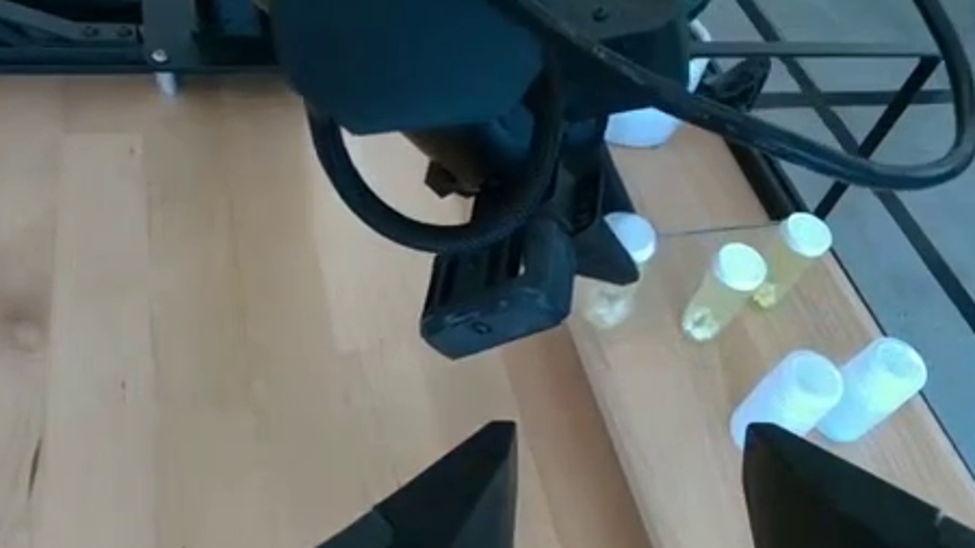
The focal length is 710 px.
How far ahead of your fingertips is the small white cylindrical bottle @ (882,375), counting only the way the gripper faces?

22.7 cm

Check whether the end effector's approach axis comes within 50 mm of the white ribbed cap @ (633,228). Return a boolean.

True

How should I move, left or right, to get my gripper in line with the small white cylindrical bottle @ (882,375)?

Right

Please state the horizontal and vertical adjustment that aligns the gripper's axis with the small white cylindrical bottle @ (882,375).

14.9 cm to the right and 8.4 cm down

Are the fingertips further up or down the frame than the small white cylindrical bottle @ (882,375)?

Down

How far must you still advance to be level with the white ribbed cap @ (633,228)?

23.9 cm

